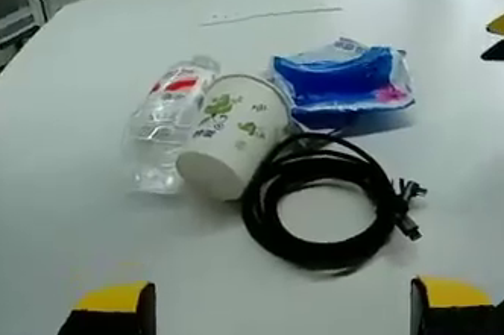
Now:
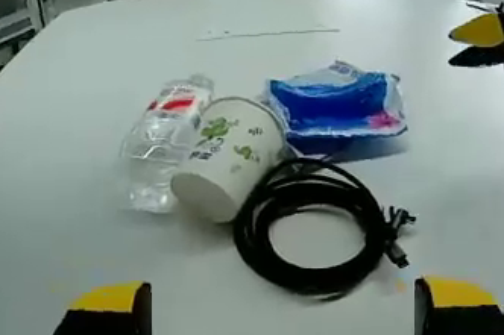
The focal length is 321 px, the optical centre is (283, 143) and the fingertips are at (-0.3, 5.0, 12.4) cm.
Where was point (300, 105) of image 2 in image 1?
[305, 80]
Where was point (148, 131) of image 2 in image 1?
[152, 113]
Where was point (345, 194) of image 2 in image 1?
[354, 168]
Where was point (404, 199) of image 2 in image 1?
[414, 171]
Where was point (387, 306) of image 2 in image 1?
[400, 279]
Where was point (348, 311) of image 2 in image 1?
[357, 287]
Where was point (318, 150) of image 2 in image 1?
[324, 125]
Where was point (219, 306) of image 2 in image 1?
[227, 286]
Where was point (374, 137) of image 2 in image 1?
[381, 110]
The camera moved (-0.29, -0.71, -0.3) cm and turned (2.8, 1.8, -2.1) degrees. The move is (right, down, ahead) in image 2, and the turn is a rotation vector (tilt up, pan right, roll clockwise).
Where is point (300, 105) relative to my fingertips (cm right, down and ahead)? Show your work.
Same point in image 1: (305, 80)
Lens distortion: small
Without the rotation = (305, 80) rotated by (-2.8, -1.8, 2.1) degrees = (297, 97)
Shift in y = 97 − 105 = -8 px, too small to triangulate
Depth ≈ 31.1 cm
Right of the camera = (x − centre x) × depth ÷ focal length = (300 − 283) × 31.1 ÷ 321 = 1.6 cm
Down from the camera = (y − centre y) × depth ÷ focal length = (105 − 143) × 31.1 ÷ 321 = -3.7 cm
Offset = (right, down, depth) − fingertips = (1.6, -3.7, 31.1) − (-0.3, 5.0, 12.4) = (1.9, -8.7, 18.7) cm
Between the fingers? no
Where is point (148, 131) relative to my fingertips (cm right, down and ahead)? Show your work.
Same point in image 1: (152, 113)
Lens distortion: small
Without the rotation = (152, 113) rotated by (-2.8, -1.8, 2.1) degrees = (142, 123)
Shift in y = 123 − 131 = -8 px, too small to triangulate
Depth ≈ 23.5 cm
Right of the camera ≈ -10.6 cm
Down from the camera ≈ -1.0 cm
Offset = (right, down, depth) − fingertips = (-10.6, -1.0, 23.5) − (-0.3, 5.0, 12.4) = (-10.3, -6.0, 11.1) cm
Between the fingers? no
